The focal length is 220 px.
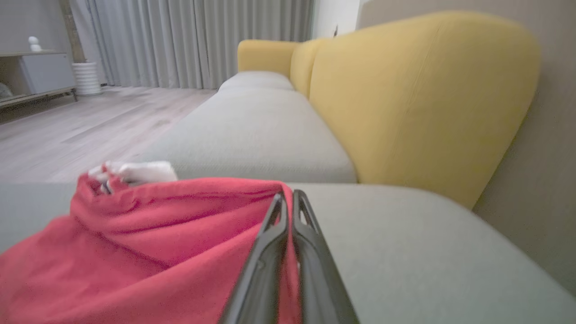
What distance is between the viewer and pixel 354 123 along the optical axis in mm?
647

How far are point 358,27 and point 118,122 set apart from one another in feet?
6.368

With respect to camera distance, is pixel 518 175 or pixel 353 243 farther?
pixel 518 175

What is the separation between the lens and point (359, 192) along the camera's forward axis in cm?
38.5

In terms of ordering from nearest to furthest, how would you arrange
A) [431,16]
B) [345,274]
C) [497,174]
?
[345,274]
[431,16]
[497,174]

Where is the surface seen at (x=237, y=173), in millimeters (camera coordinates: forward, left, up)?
(520, 119, 17)

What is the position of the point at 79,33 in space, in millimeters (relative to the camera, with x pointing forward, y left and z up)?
(2574, 2574, 1807)

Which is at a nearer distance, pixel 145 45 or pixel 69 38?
pixel 69 38

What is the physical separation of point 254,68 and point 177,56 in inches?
53.89

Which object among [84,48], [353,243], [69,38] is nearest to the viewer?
[353,243]

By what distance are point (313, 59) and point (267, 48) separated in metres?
1.245

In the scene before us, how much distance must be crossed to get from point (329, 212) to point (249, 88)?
1160mm

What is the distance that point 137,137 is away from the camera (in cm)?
150.6

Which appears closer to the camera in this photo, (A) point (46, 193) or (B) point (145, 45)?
(A) point (46, 193)

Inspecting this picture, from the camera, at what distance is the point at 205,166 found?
51.4 cm

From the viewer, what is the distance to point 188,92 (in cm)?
294.1

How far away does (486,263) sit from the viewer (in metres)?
0.258

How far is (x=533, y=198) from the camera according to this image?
18.13 inches

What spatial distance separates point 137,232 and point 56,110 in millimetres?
2844

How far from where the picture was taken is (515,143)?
1.600 ft

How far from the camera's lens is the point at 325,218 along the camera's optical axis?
0.299 meters

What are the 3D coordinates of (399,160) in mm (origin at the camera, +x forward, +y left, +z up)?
(501, -251, 45)

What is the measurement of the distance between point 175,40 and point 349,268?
3.737 metres
